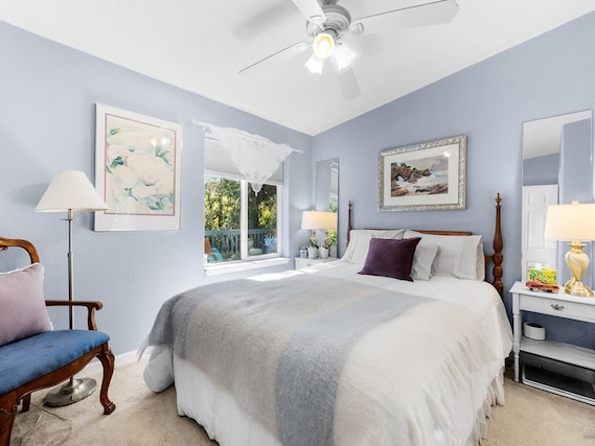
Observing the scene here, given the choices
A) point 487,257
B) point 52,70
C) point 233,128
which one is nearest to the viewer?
point 52,70

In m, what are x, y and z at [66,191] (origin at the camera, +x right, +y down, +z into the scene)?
(-1.52, -0.21, 1.83)

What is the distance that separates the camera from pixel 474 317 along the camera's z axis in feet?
5.61

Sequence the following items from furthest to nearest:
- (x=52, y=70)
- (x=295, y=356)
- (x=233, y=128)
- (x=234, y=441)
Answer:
(x=233, y=128), (x=52, y=70), (x=234, y=441), (x=295, y=356)

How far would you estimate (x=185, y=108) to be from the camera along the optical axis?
2894 millimetres

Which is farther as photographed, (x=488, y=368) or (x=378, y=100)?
(x=378, y=100)

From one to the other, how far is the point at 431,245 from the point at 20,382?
9.58 ft

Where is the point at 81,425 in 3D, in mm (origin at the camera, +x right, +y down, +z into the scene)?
(-1299, 1214, 1670)

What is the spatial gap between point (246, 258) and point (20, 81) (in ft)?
8.52

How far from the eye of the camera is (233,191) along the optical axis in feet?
11.7

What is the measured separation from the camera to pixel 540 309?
2.23m

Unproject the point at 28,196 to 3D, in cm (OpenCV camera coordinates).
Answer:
(-195, -19, 201)

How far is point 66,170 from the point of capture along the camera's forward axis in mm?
2082

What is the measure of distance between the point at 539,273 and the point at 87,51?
403 cm

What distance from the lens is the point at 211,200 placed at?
10.8 ft

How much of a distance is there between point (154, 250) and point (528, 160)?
138 inches

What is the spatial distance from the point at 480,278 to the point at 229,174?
277 centimetres

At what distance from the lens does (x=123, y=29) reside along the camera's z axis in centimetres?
207

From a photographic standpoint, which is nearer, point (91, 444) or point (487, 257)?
point (91, 444)

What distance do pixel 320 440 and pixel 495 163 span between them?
2.87 m

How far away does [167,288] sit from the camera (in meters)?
2.79

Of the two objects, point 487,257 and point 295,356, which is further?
point 487,257

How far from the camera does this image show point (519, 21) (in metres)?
2.37
